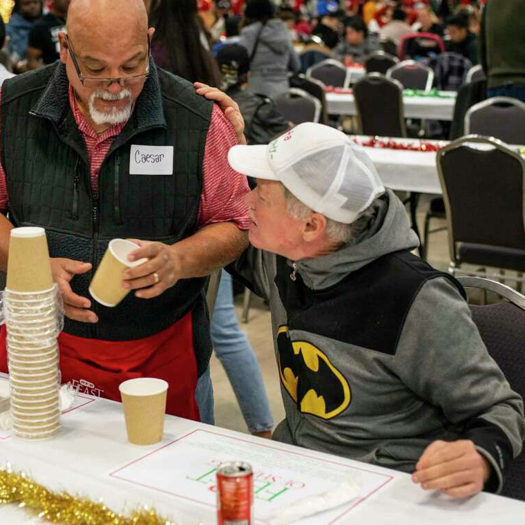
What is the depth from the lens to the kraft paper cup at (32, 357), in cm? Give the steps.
Opposite edges: (6, 357), (59, 358)
Physical size across the line of sight ≈ 8.8 cm
Size in the image = √((59 - 6)² + (358 - 357)²) = 53 px
Focal length ≈ 940 px
Distance = focal length × physical size / size in the image = 940 × 8.8 / 53 = 156.1 cm
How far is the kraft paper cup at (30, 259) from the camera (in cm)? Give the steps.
Opposite edges: (30, 226), (30, 293)
Physical size across the line of sight ≈ 10.9 cm
Size in the image = 293 - 226 = 67 px
Distance = focal length × physical size / size in the image = 940 × 10.9 / 67 = 152.9 cm
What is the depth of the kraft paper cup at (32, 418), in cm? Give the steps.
Opposite edges: (11, 420), (60, 420)
Physical size across the line of sight ≈ 8.3 cm
Size in the image = 60 - 11 = 49 px
Distance = focal length × physical size / size in the image = 940 × 8.3 / 49 = 159.2 cm
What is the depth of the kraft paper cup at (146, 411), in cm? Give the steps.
Opposite edges: (143, 377), (143, 446)
Physical size across the line of sight ≈ 11.2 cm
Size in the image = 446 - 377 = 69 px
Distance = focal length × physical size / size in the image = 940 × 11.2 / 69 = 152.6 cm
